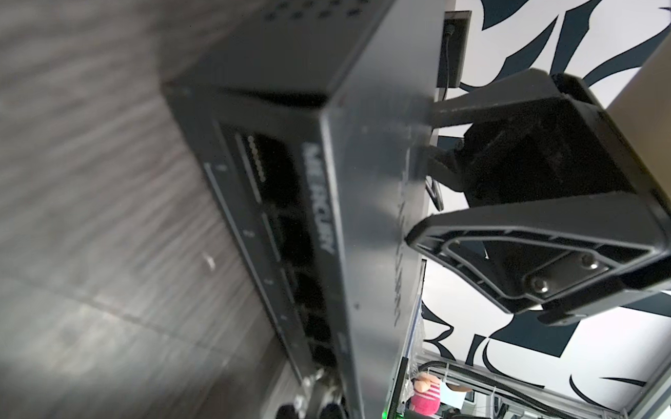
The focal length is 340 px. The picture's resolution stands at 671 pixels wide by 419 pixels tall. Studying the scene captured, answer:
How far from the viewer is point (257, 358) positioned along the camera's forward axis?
8.0 centimetres

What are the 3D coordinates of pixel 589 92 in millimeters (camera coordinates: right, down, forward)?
(122, -53, 182)

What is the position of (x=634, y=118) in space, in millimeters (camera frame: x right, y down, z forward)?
(125, -35, 159)

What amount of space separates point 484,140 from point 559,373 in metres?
0.775

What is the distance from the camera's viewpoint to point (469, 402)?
2.783 feet

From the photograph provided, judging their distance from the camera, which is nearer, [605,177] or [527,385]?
[605,177]

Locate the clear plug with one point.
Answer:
(315, 380)

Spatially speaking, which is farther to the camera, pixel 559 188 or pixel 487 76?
pixel 487 76

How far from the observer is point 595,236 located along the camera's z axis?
0.125m

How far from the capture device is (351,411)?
95 millimetres

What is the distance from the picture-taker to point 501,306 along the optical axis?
165mm

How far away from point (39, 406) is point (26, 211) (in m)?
0.020

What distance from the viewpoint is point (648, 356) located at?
0.665 metres

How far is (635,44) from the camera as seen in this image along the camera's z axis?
466 millimetres

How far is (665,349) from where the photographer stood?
64.6cm

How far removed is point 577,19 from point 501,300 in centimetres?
46.1

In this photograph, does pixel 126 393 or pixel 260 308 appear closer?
pixel 126 393

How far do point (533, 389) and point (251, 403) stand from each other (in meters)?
0.910
